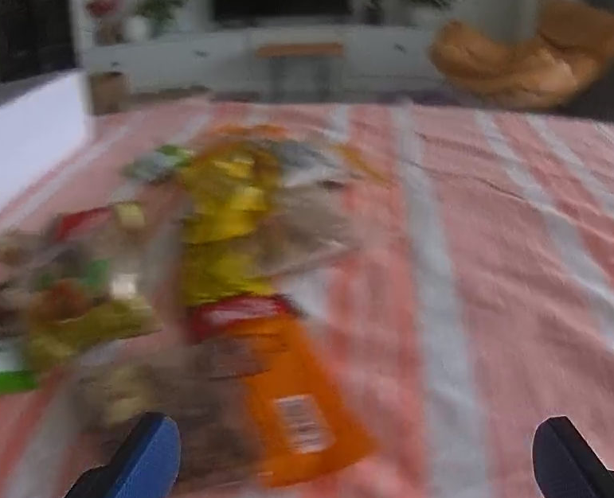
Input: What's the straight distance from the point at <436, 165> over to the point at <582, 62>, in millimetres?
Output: Roughly 1698 millimetres
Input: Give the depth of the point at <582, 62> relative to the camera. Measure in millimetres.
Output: Roughly 1674 millimetres
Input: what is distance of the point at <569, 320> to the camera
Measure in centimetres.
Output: Roughly 26.3 centimetres
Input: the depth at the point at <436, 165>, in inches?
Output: Roughly 18.7 inches
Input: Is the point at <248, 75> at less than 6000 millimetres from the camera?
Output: Yes
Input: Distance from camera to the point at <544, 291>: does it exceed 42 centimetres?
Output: No
